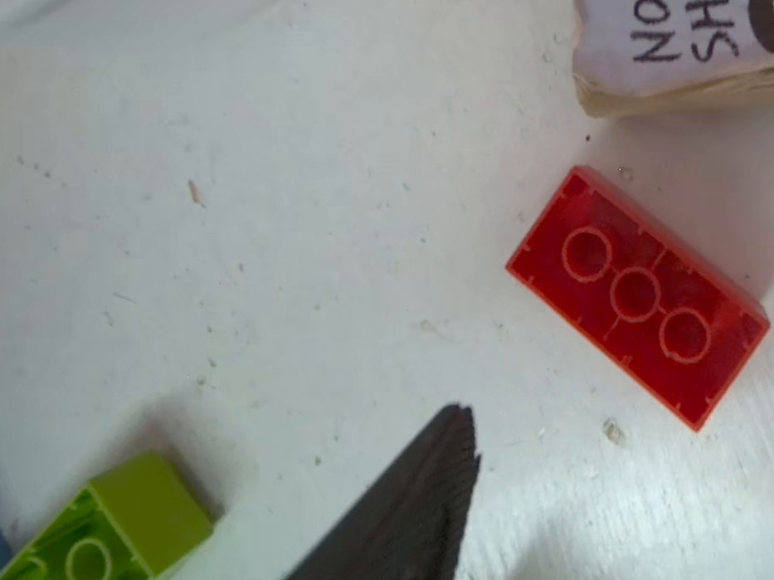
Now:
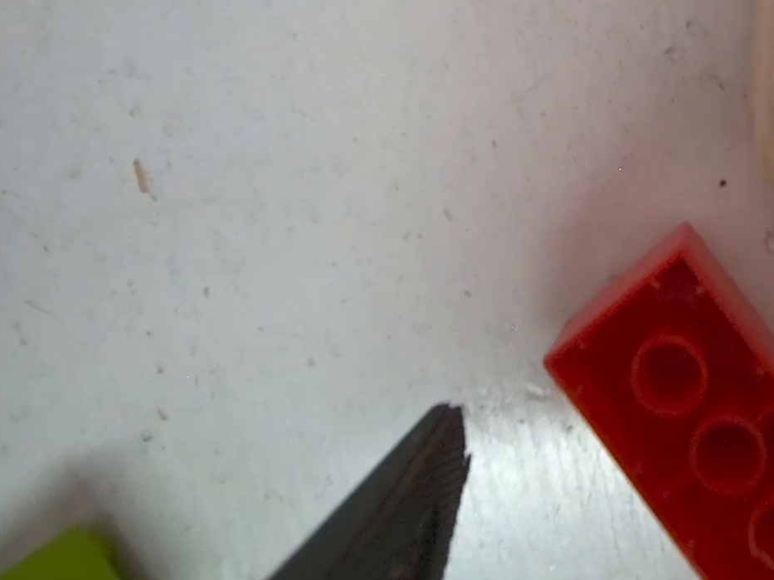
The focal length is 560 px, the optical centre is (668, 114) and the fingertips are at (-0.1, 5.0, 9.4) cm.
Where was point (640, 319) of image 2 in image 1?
[561, 222]
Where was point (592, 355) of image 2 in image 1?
[535, 253]
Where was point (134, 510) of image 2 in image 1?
[193, 438]
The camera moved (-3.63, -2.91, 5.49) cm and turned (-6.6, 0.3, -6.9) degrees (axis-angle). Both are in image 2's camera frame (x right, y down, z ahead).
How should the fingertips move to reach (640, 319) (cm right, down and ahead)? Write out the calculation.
Same point in image 1: (561, 222)
Lens distortion: small
Without the rotation = (561, 222) rotated by (6.6, -0.3, 6.9) degrees = (551, 143)
Shift in y = 143 - 319 = -176 px
Pixels from centre = 143 - 114 = 29 px
Depth = (focal length · move down - pixels from centre · move ahead) / shift = (560 · (-2.91) - 29 · 5.49) / (-176) = (-1629.6 - 159.21) / (-176) = -1788.81 / (-176) = 10.2 cm
Right of the camera ≈ -0.5 cm
Down from the camera ≈ 3.5 cm
From the fingertips = (right, down, depth) - fingertips = (-0.5, 3.5, 10.2) - (-0.1, 5.0, 9.4) = (-0.4, -1.5, 0.8) cm
Is that point where the fingertips would close? maybe
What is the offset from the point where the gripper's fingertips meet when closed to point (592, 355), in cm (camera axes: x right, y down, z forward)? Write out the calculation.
Same point in image 1: (535, 253)
Lens distortion: small
Without the rotation = (535, 253) rotated by (6.6, -0.3, 6.9) degrees = (523, 170)
Shift in y = 170 - 355 = -185 px
Pixels from centre = 170 - 114 = 56 px
Depth = (focal length · move down - pixels from centre · move ahead) / shift = (560 · (-2.91) - 56 · 5.49) / (-185) = (-1629.6 - 307.44) / (-185) = -1937.04 / (-185) = 10.5 cm
Right of the camera ≈ -1.4 cm
Down from the camera ≈ 4.2 cm
From the fingertips = (right, down, depth) - fingertips = (-1.4, 4.2, 10.5) - (-0.1, 5.0, 9.4) = (-1.3, -0.8, 1.1) cm
Is that point where the fingertips would close? maybe
